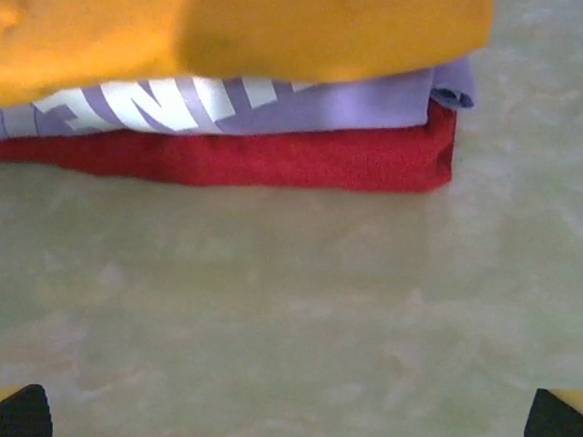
* **the red t-shirt seen at <230, 160> depth value:** 20 centimeters
* **closer to viewer pixel <336, 23> vs the lavender t-shirt seen at <331, 103>:** pixel <336, 23>
* **depth order pixel <249, 250> vs pixel <126, 379> - farther:** pixel <249, 250>
* **which farther pixel <72, 294> vs pixel <209, 194>:** pixel <209, 194>
* **Euclidean the lavender t-shirt seen at <331, 103>–the red t-shirt seen at <230, 160>:** 5 centimeters
* **pixel <52, 214> distance to camera:** 22 centimeters
